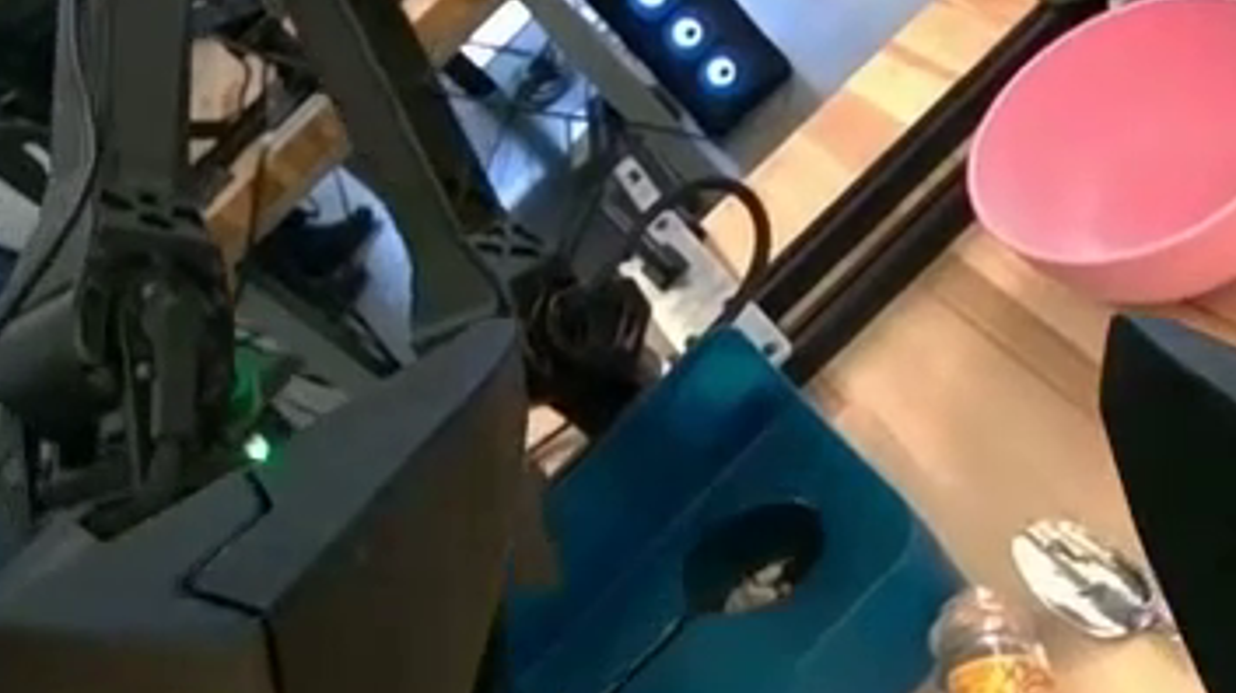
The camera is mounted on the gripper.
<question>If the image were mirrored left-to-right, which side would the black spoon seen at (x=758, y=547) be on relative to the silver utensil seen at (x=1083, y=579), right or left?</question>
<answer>right</answer>
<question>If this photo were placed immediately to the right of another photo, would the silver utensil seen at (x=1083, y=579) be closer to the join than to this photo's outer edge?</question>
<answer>no</answer>
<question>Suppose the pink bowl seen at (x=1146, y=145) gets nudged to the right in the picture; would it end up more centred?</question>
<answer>no</answer>
